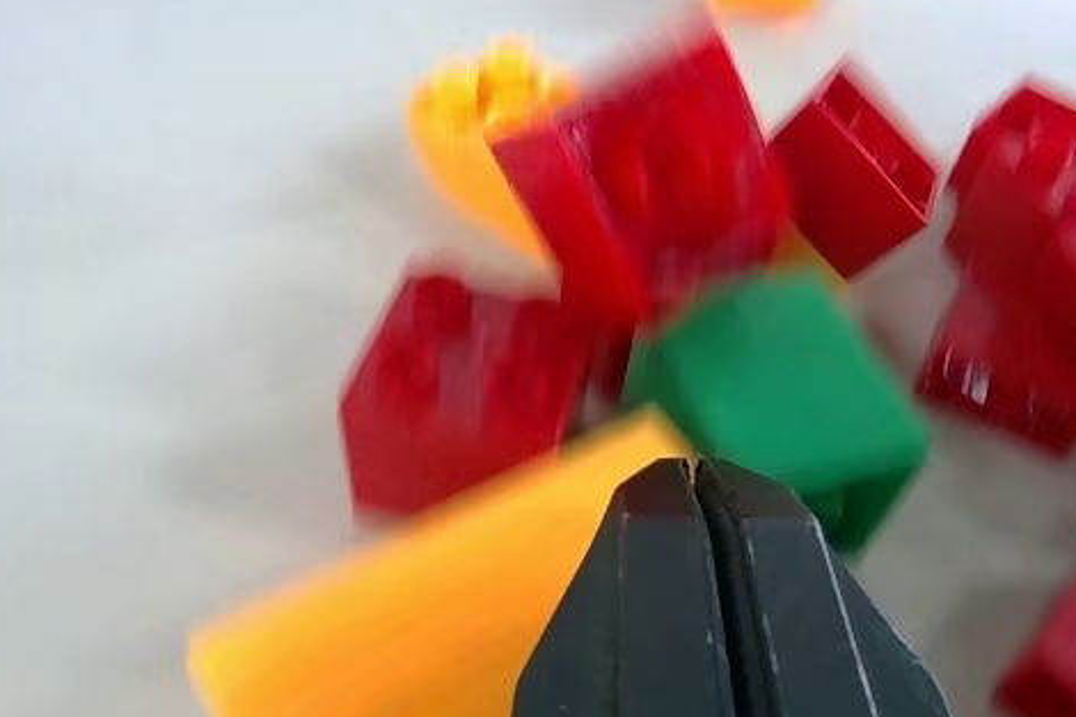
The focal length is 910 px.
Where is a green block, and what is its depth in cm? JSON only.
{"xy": [770, 379], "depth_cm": 13.6}
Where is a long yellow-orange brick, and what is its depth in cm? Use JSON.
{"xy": [351, 654], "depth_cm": 10.6}
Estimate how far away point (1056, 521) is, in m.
0.16
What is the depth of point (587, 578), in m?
0.07
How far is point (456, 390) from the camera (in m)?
0.13
